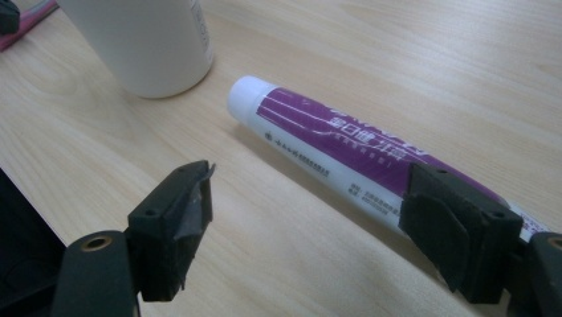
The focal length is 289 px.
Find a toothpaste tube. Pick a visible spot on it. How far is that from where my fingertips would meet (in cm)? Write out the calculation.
Where the fingertips would meet: pixel (303, 175), depth: about 11.2 cm
Toothpaste tube: pixel (345, 149), depth: about 13.1 cm
Ahead = object depth - fingertip depth = 13.1 - 11.2 = 1.9 cm
Right of the fingertips: about 2.1 cm
Down from the fingertips: about -1.1 cm
Distance = sqrt(ahead^2 + right^2 + down^2) = sqrt(1.9^2 + 2.1^2 + (-1.1)^2) = 3.0 cm
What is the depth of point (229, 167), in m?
0.163
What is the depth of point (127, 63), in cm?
17.2
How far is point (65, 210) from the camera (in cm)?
15.8
